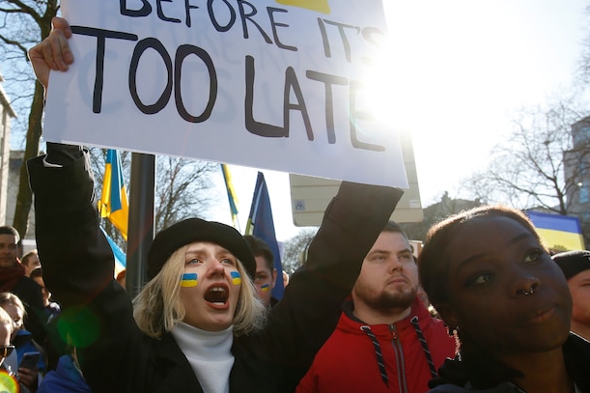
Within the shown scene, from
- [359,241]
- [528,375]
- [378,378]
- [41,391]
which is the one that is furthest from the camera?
[41,391]

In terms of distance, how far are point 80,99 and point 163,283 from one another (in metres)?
0.75

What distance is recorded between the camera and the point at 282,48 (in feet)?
8.20

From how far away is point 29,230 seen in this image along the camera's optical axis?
6044cm

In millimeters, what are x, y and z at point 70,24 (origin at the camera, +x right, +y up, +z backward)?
(-738, 564, -2129)

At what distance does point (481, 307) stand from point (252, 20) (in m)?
1.37

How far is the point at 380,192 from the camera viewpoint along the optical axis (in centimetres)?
242

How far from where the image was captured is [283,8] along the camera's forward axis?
8.53 feet

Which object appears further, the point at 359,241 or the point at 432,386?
the point at 359,241

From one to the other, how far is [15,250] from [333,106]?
4522mm

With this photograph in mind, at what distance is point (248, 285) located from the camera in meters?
2.52

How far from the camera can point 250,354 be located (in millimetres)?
2362

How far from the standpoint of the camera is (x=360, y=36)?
272cm

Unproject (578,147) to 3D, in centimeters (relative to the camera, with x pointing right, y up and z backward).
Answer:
(852, 148, -1981)

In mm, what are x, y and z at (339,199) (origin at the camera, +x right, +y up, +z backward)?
(162, -10, -2415)

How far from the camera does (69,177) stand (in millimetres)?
1947

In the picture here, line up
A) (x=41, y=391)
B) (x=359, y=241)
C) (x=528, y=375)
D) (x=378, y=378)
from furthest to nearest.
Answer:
(x=41, y=391) > (x=378, y=378) > (x=359, y=241) > (x=528, y=375)

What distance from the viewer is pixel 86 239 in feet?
6.47

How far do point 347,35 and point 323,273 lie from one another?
3.27 feet

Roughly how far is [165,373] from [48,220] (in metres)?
0.64

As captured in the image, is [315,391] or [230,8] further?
[315,391]

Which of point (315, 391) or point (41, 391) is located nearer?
point (315, 391)

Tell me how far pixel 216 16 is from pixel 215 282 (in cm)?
98
